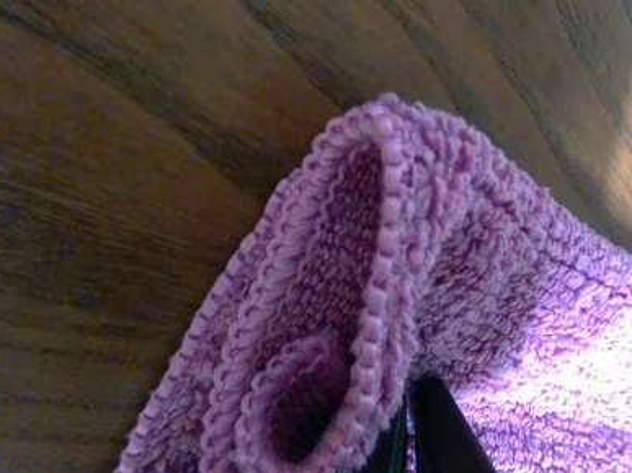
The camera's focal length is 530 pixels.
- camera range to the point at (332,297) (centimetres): 7.5
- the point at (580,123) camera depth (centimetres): 9.0
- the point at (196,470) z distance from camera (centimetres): 8.0
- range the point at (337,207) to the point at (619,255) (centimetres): 6.7
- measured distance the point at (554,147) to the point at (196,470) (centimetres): 7.8
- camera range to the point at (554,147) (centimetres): 9.0
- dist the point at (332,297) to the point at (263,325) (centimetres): 1.0
